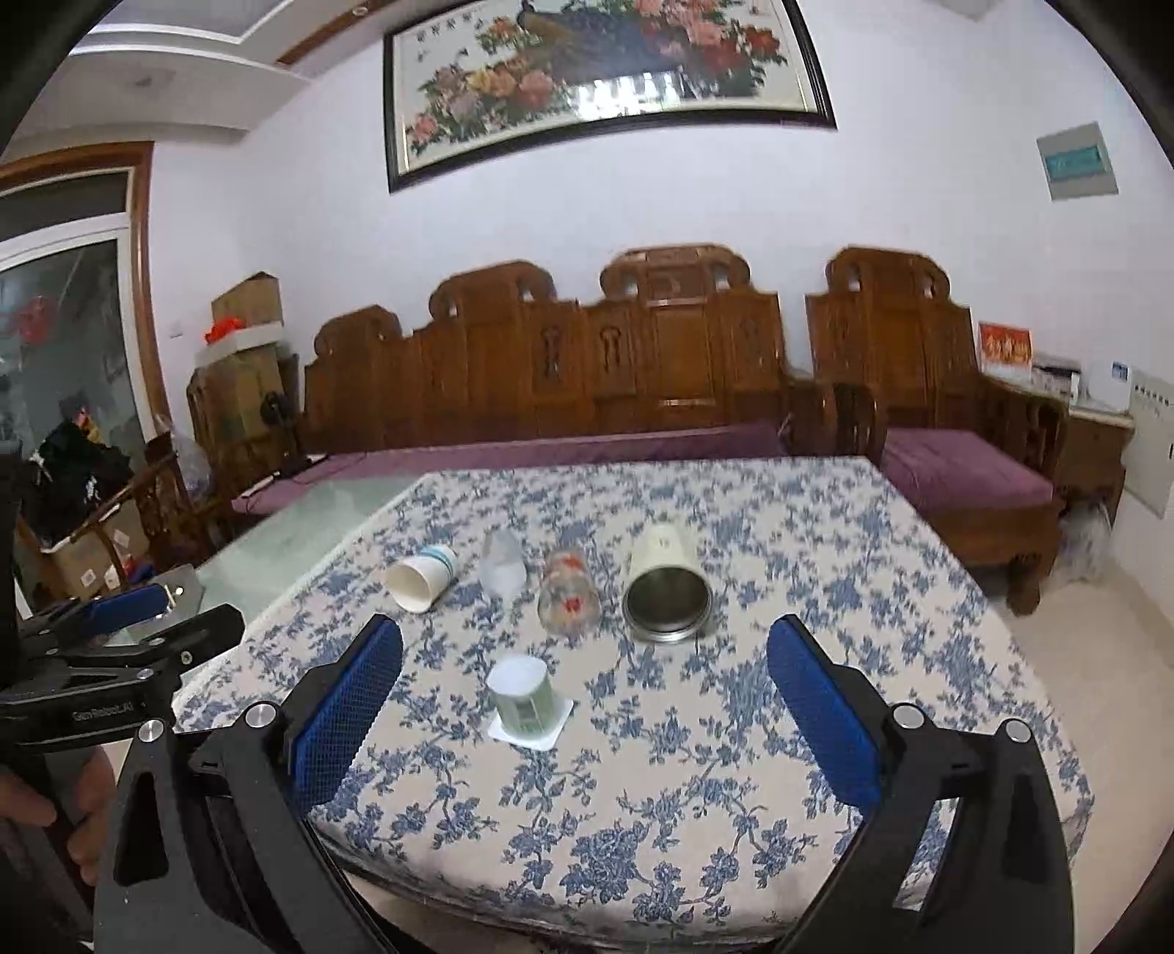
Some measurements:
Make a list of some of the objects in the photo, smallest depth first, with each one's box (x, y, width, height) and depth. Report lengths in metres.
white paper cup: [486, 655, 75, 84]; 0.326 m
white paper cup: [622, 523, 90, 120]; 0.463 m
clear glass jar: [537, 547, 65, 90]; 0.512 m
white paper cup: [387, 545, 69, 68]; 0.523 m
clear plastic cup: [478, 528, 49, 73]; 0.554 m
wooden sofa: [302, 245, 534, 208]; 1.461 m
cardboard box: [192, 345, 93, 101]; 1.591 m
cardboard box: [211, 272, 71, 55]; 1.697 m

